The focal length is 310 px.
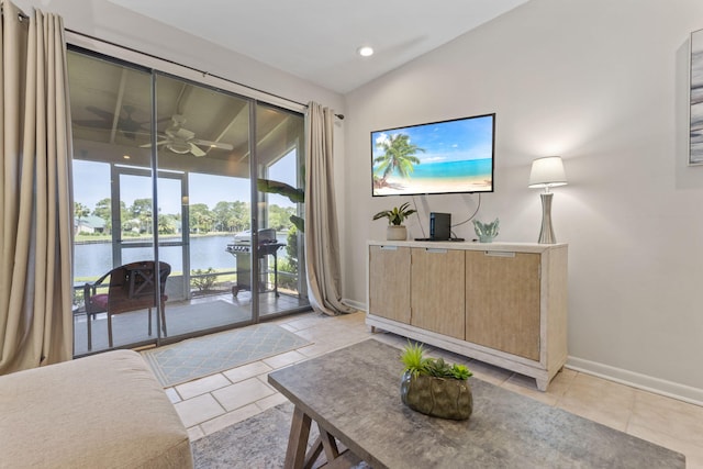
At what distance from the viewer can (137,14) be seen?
2.48 m

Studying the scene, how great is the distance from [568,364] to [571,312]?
0.38m

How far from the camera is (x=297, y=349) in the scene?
263 cm

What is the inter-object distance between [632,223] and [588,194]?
0.31 metres

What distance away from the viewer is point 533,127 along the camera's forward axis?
2477 millimetres

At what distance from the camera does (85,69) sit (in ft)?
7.74

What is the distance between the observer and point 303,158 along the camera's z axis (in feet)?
12.1

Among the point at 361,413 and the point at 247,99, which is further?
the point at 247,99

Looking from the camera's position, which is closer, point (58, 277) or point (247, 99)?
point (58, 277)

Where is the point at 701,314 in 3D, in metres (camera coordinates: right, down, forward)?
(2.07, 0.48, 1.85)

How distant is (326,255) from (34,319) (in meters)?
2.41

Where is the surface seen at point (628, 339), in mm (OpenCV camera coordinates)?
(1858, 706, 2090)

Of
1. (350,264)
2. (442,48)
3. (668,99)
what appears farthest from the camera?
(350,264)

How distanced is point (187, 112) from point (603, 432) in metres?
3.43

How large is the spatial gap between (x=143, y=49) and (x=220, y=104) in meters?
0.70

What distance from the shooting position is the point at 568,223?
91.4 inches

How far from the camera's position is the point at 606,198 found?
2164mm

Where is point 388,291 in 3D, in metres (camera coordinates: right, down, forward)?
(0.34, 0.53, 2.89)

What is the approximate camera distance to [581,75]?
88.2 inches

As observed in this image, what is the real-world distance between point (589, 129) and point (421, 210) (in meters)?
1.49

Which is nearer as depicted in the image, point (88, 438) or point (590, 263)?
point (88, 438)

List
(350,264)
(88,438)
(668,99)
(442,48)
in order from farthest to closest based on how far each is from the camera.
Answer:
(350,264), (442,48), (668,99), (88,438)

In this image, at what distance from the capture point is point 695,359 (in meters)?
1.86
